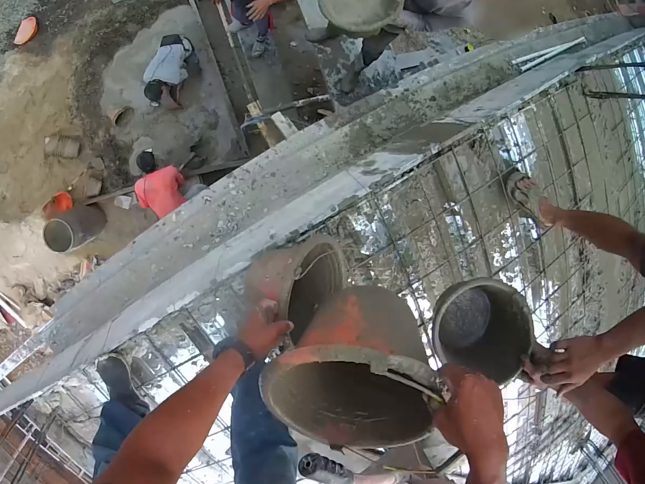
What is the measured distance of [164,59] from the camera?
8.649ft

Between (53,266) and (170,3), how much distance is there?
365.3 cm

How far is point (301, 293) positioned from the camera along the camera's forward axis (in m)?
0.865

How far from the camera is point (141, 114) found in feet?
10.605

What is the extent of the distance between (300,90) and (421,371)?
13.514 feet

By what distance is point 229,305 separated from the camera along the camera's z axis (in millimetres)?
914

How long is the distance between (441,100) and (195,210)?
1081 mm

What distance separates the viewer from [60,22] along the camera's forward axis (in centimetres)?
271.4

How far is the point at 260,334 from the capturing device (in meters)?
0.518

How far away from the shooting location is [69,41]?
2817 mm

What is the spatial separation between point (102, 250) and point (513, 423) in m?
4.510

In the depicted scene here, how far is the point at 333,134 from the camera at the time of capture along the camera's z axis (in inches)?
46.07

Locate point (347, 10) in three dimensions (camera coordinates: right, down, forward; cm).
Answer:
(12.5, -74.6, 87.4)

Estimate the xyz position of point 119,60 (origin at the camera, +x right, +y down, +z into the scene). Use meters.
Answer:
(-2.299, -2.340, 3.027)

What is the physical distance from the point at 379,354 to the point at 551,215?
0.956m

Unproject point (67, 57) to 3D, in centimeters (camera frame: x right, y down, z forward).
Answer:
(-309.0, -260.3, 284.0)

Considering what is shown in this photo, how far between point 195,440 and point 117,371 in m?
0.605

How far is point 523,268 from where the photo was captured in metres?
1.107
